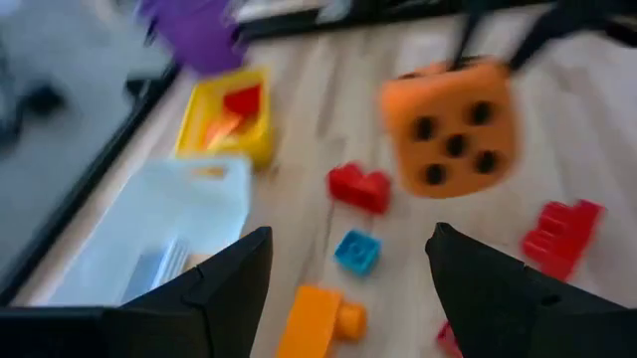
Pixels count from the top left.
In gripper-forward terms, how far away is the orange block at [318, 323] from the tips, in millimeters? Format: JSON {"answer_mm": 99}
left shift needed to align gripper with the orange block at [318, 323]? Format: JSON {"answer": true}
